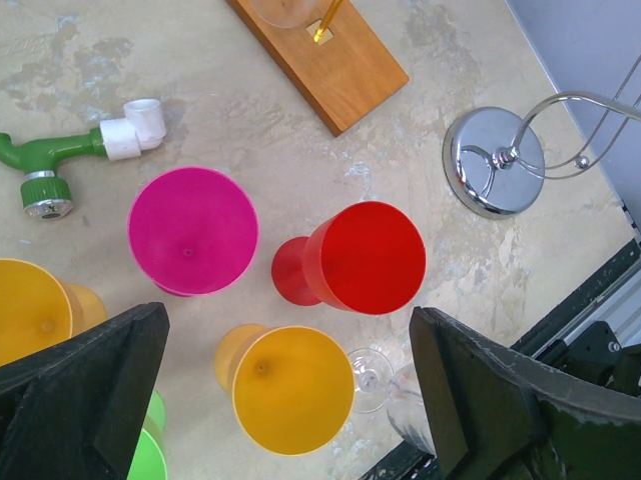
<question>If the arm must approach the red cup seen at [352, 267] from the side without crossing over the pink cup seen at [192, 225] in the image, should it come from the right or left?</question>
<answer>right</answer>
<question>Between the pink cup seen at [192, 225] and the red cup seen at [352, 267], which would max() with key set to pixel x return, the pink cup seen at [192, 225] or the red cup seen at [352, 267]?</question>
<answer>the red cup</answer>
